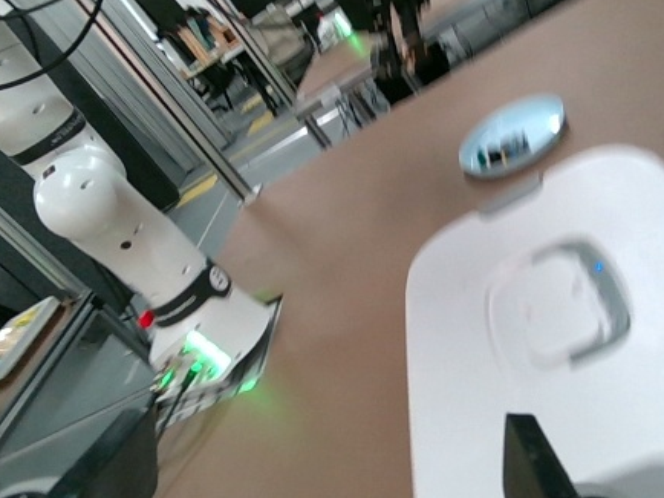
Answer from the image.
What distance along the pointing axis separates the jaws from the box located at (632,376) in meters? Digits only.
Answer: 0.160
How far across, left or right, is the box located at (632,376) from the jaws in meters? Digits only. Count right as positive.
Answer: 0.157
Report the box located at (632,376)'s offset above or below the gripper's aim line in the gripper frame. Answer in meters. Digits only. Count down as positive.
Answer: 0.053
